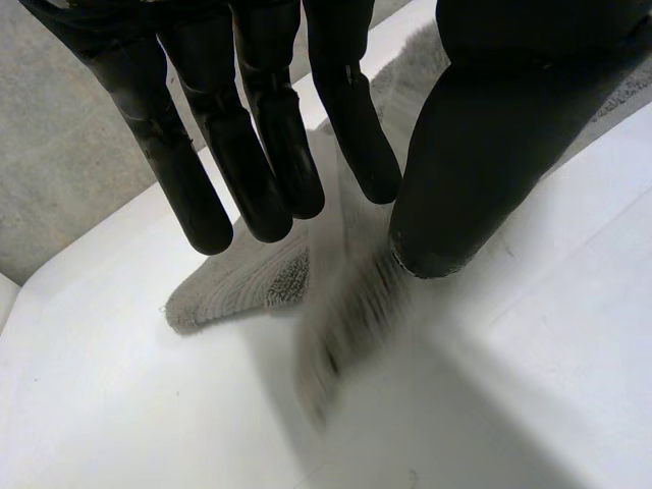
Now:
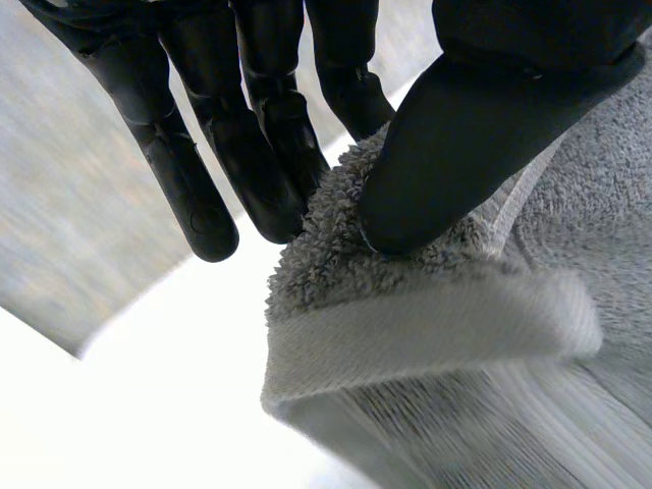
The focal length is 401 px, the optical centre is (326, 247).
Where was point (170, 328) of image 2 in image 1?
[116, 254]
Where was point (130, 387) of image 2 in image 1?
[53, 321]
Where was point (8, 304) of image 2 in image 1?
out of view
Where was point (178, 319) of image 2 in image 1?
[127, 243]
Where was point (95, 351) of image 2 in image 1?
[38, 280]
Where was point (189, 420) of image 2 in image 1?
[97, 365]
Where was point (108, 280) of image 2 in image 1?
[58, 198]
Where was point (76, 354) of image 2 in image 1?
[22, 283]
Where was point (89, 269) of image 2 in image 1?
[33, 181]
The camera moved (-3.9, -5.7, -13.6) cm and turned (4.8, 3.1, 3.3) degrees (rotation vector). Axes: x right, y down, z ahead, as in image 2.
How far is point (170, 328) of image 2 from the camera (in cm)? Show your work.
In image 1: (116, 254)
Lens distortion: small
With the camera's turn undone = (116, 254) rotated by (-4.8, -3.1, -3.3) degrees = (88, 302)
Shift in x = 88 - 170 = -82 px
Pixels from centre = 88 - 326 = -238 px
Depth = (focal length * move right - pixels from centre * move ahead) / shift = (401 * (-3.9) - (-238) * (-13.6)) / (-82) = (-1563.9 - 3236.8) / (-82) = -4800.7 / (-82) = 58.5 cm
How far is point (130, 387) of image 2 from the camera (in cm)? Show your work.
In image 1: (53, 321)
Lens distortion: small
With the camera's turn undone = (53, 321) rotated by (-4.8, -3.1, -3.3) degrees = (20, 377)
Shift in x = 20 - 130 = -110 px
Pixels from centre = 20 - 326 = -306 px
Depth = (focal length * move right - pixels from centre * move ahead) / shift = (401 * (-3.9) - (-306) * (-13.6)) / (-110) = (-1563.9 - 4161.6) / (-110) = -5725.5 / (-110) = 52.0 cm
